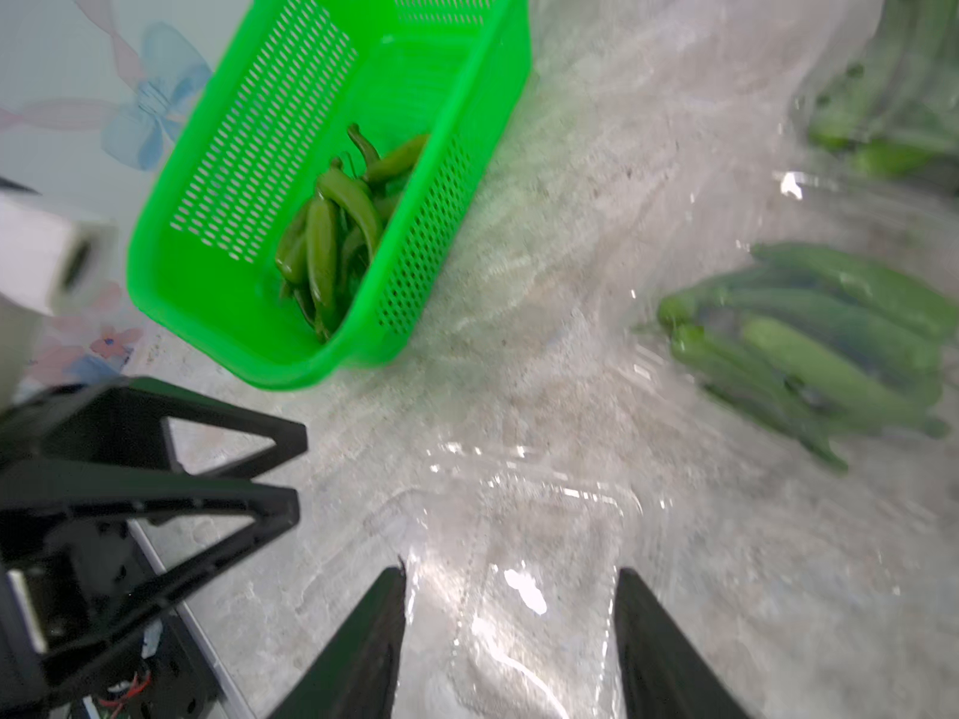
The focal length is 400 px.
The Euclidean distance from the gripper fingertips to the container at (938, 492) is ten inches.
